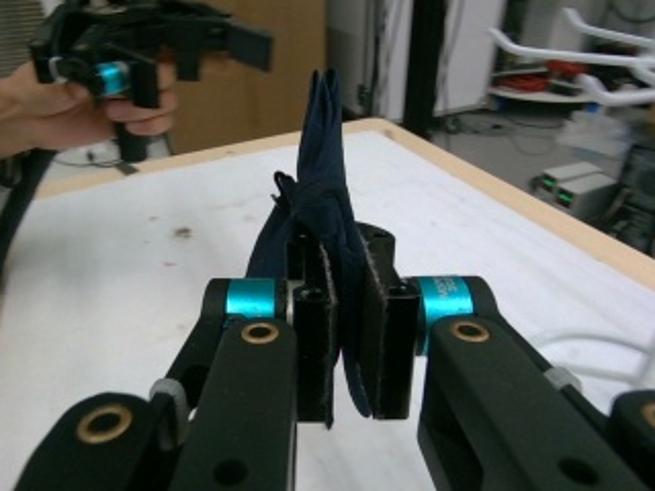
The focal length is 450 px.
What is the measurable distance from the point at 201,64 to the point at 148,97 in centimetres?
9.8

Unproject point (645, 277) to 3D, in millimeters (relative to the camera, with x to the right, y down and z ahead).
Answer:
(286, 29, 424)

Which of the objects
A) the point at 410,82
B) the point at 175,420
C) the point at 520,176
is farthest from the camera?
the point at 520,176

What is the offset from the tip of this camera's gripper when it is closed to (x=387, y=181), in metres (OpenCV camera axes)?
(0.074, -0.087, 0.449)

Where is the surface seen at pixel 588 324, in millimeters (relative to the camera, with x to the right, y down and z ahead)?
(197, 60, 354)

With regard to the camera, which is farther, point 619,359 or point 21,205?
point 21,205

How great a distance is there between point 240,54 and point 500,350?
0.930ft

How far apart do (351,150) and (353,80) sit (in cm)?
184.0

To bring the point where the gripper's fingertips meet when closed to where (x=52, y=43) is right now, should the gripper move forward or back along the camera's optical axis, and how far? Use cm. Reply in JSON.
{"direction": "forward", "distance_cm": 11.1}

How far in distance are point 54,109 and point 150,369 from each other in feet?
0.650

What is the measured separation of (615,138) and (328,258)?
8.883 ft

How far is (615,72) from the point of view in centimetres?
271.5

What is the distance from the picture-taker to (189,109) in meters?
1.895

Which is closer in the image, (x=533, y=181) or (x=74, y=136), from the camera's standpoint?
(x=74, y=136)

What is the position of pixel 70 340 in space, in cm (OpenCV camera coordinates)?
(-20.3, 7.5, 33.4)

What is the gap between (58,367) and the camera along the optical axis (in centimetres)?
31.2

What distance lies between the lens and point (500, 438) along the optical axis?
5.0cm

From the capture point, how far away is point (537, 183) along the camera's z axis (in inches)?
72.28

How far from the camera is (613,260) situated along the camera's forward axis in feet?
1.458

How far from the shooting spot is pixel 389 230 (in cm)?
46.7

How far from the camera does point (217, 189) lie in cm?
54.8

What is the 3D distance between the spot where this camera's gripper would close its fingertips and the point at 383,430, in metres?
0.198

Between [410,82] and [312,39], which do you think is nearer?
[410,82]

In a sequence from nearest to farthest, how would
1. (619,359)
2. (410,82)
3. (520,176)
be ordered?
(619,359) < (410,82) < (520,176)

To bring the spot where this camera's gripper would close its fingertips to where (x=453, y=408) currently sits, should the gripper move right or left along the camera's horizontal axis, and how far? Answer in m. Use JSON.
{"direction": "right", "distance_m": 0.018}

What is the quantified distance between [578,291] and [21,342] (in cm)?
45.4

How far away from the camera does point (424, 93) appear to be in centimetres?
142.6
